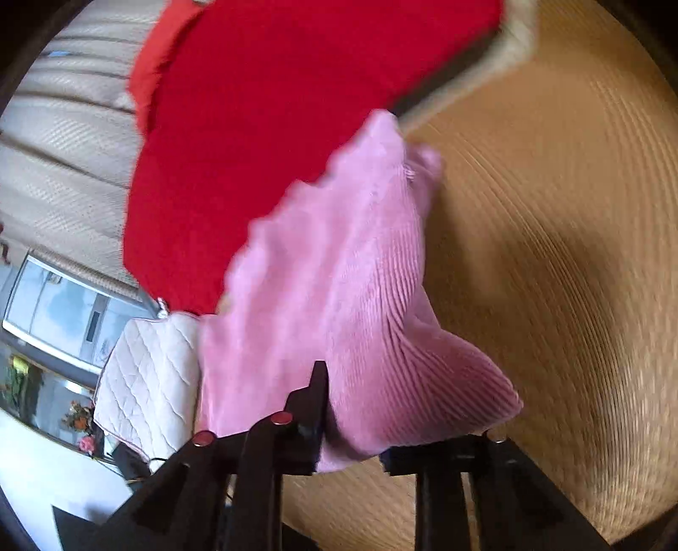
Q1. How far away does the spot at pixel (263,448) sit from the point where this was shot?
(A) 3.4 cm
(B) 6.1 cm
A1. B

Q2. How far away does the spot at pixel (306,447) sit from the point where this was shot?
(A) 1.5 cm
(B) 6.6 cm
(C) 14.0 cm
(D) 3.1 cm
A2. B

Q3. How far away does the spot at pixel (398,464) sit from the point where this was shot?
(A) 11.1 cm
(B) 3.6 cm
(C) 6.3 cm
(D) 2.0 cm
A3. C

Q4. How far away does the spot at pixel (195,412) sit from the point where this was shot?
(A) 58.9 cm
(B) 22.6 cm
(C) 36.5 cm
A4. A

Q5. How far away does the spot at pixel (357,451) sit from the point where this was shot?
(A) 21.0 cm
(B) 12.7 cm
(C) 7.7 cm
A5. C

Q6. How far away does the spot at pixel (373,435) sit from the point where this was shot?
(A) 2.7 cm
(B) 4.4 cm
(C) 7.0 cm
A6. C

